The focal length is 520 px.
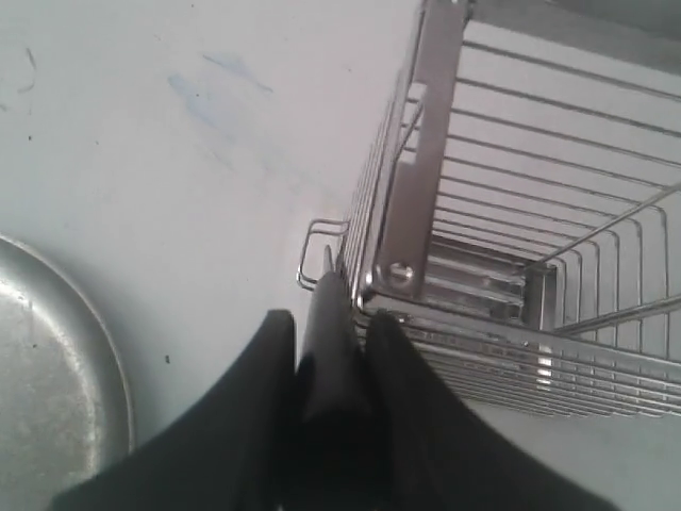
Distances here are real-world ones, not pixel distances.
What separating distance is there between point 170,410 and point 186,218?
11.7 centimetres

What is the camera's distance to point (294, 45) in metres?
0.400

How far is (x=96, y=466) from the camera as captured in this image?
27.9 centimetres

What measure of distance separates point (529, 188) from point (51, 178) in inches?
12.73

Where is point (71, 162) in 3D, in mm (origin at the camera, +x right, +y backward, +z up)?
(-173, -343, 45)

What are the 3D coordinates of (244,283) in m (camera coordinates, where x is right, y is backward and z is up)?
(-0.060, -0.329, -0.033)

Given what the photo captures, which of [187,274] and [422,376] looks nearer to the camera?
[422,376]

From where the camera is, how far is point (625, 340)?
350 millimetres

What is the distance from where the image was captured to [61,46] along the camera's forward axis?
37.3cm

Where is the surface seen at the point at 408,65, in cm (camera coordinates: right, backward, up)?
(1.9, -14.7, 4.6)

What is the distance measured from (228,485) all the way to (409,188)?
3.34 inches

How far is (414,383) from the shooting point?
88mm

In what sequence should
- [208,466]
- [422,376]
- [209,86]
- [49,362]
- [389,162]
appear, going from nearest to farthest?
[208,466] < [422,376] < [389,162] < [49,362] < [209,86]

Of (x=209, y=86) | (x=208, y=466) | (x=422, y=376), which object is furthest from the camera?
(x=209, y=86)

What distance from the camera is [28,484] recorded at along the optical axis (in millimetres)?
272

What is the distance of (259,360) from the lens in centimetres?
9.8

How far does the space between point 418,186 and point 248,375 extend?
0.210 ft

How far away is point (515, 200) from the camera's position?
0.376 m

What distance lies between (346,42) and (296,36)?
0.039m

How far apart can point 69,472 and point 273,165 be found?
0.702 ft

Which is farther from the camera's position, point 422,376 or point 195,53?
point 195,53

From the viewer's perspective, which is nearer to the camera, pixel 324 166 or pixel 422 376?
pixel 422 376

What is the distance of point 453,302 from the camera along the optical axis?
33.5 cm
